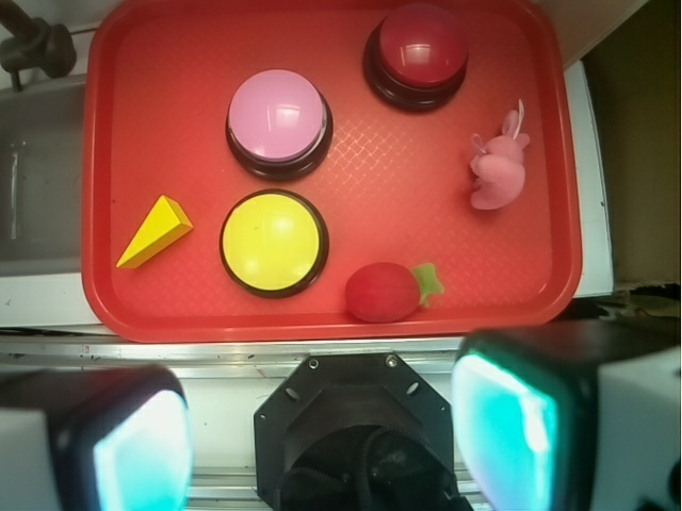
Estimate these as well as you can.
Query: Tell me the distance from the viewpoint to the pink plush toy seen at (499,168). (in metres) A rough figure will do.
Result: I'd say 0.25 metres.
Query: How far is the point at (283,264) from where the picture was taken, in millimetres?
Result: Somewhere near 263 millimetres.
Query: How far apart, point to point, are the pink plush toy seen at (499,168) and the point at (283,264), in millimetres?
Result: Roughly 170 millimetres in a straight line.
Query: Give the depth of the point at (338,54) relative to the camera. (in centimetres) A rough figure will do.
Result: It's about 30 centimetres away.
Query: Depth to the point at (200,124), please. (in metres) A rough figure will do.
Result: Close to 0.30 metres.
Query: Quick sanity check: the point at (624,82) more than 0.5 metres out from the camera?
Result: No.
